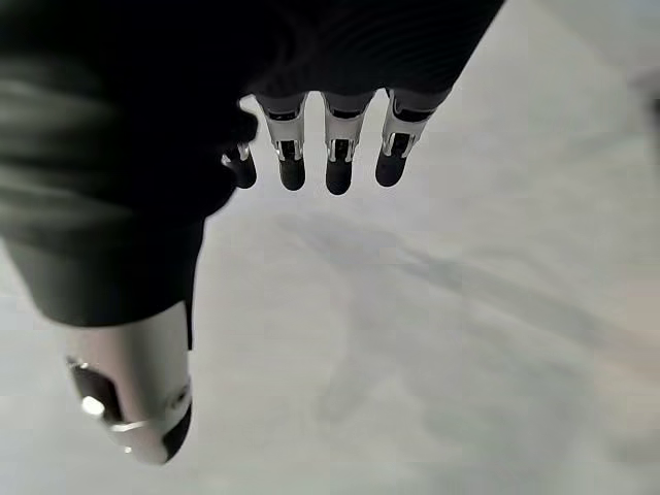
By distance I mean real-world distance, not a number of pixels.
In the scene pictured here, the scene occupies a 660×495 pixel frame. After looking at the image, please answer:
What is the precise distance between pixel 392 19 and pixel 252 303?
0.174 metres

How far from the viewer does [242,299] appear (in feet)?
0.685

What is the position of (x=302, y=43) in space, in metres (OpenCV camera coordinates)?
(-0.002, -0.043, 0.064)

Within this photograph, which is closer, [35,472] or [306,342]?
[35,472]

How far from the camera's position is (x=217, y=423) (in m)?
0.190

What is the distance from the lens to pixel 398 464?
9.23 inches

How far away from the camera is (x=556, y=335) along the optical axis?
0.335m

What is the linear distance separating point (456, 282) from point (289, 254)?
0.158 meters

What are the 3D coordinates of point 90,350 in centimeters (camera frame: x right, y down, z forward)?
(-4.2, 1.6, 6.1)

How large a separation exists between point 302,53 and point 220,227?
0.157 m

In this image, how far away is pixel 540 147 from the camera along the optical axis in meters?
0.385

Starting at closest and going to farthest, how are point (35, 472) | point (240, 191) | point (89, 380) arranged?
point (89, 380)
point (35, 472)
point (240, 191)

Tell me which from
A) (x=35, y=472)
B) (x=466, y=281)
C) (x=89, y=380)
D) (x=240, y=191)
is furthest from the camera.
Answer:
(x=466, y=281)

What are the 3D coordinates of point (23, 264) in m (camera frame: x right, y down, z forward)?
(-0.048, 0.000, 0.053)

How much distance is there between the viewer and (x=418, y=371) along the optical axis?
0.840ft

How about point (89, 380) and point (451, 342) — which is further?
point (451, 342)

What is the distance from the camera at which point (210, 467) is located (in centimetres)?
18.5

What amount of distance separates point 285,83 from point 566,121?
1.644ft

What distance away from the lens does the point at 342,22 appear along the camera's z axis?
62 mm

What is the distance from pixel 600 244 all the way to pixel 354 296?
1.189ft

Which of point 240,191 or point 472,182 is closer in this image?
point 240,191

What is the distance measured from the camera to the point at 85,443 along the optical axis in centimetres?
16.3

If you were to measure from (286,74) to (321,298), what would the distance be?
0.175 metres
